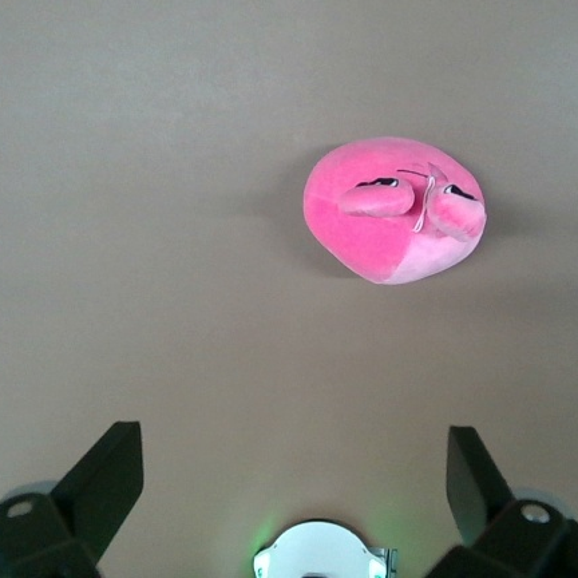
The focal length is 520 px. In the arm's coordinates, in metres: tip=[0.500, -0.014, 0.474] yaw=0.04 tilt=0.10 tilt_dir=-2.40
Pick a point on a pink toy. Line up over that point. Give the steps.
Pink toy: at (394, 206)
Spot straight below the gripper: (349, 256)
Error right in the image ~ 0.043 m
Error up in the image ~ 0.065 m
Image right, in the arm's axes = (cos(yaw), sin(yaw)) = (cos(0.04), sin(0.04)) = (0.999, 0.040)
Image up, in the arm's axes = (-sin(yaw), cos(yaw)) = (-0.040, 0.999)
Move = error right * image right + error up * image up = 0.043 * (0.999, 0.040) + 0.065 * (-0.040, 0.999) = (0.040, 0.067) m
Target = tip + move = (0.500, -0.014) + (0.040, 0.067) = (0.540, 0.053) m
Length of the move = sqrt(0.040**2 + 0.067**2) = 0.078 m
Already lined up (within 0.02 m)? 0.078 >= 0.02, so no
